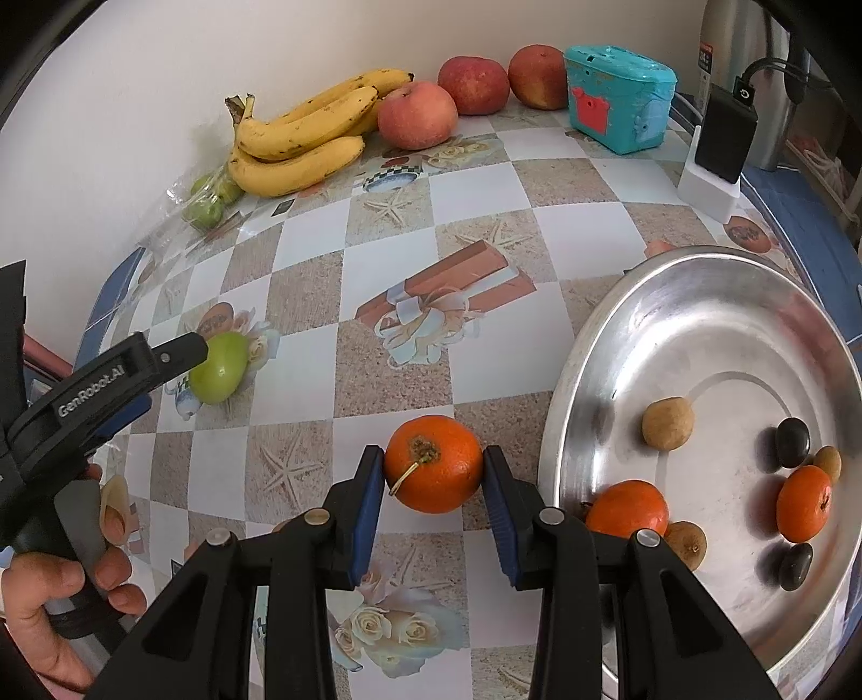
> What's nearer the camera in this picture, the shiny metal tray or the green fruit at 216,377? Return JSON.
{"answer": "shiny metal tray"}
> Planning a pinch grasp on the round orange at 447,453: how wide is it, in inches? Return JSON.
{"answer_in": 1.3}
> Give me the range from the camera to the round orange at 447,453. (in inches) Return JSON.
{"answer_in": 4.2}
